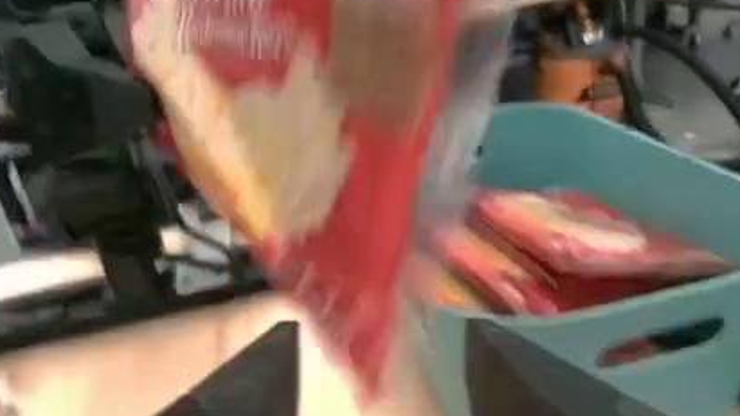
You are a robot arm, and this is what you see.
1. With the camera turning leftward, would whatever is at the centre of the current view leave the shot earlier or later than the red popcorn packet located at (562,227)?
later
2. With pixel x growing to the right, is the red popcorn packet located at (562,227)'s x-coordinate smaller or larger than the gripper's in the camera image?
larger
